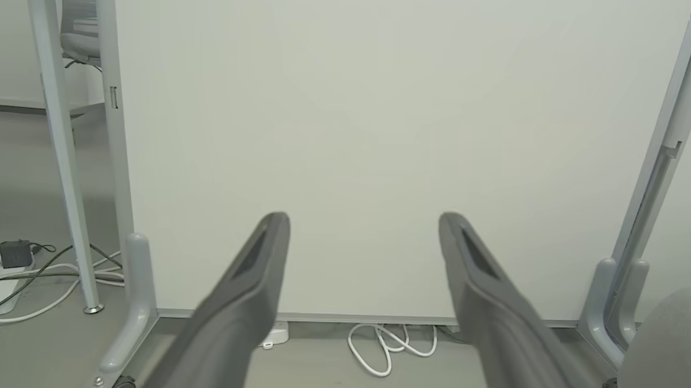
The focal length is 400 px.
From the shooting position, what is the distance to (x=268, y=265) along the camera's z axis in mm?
89

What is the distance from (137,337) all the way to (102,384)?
106 millimetres

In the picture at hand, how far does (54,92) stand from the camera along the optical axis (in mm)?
824

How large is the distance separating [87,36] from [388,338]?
2.421m

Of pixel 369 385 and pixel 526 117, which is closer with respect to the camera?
pixel 526 117

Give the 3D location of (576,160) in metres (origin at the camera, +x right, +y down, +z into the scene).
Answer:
(0.446, -0.065, 0.730)

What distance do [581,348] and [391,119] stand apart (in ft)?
2.312

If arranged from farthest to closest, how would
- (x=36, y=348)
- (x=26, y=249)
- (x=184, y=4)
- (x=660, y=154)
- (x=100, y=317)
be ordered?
(x=26, y=249) → (x=100, y=317) → (x=36, y=348) → (x=660, y=154) → (x=184, y=4)

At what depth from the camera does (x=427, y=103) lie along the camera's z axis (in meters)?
0.693

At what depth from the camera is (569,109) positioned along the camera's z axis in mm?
696

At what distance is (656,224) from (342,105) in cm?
70.2

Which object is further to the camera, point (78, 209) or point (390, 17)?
point (78, 209)

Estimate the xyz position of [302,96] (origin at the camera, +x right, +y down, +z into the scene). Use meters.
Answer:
(-0.073, -0.168, 0.690)

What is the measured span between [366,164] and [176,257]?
1.363 feet

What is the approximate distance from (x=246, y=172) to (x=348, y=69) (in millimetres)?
259

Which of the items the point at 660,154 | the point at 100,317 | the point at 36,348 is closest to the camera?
the point at 660,154

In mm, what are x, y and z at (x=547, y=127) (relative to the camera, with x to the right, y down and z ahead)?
(375, -123, 708)

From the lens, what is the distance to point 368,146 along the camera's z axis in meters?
0.721

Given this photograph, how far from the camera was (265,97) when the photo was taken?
691 millimetres

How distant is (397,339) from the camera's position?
0.889 m

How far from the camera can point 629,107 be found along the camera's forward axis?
0.693 meters

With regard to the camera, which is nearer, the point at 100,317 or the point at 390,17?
the point at 390,17

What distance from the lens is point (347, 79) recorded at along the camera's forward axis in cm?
68.0
